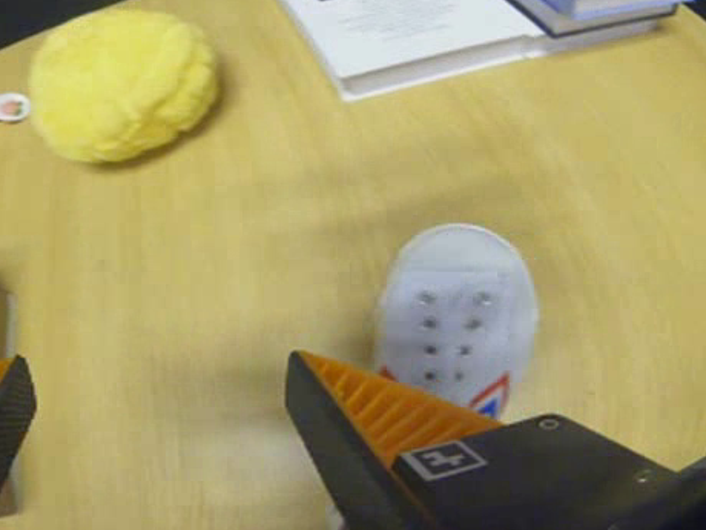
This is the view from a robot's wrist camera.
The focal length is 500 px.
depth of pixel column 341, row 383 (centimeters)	12.9
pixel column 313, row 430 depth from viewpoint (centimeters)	12.7
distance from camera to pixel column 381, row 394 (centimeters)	12.5
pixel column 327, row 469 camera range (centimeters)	11.9
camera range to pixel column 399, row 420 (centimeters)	11.3
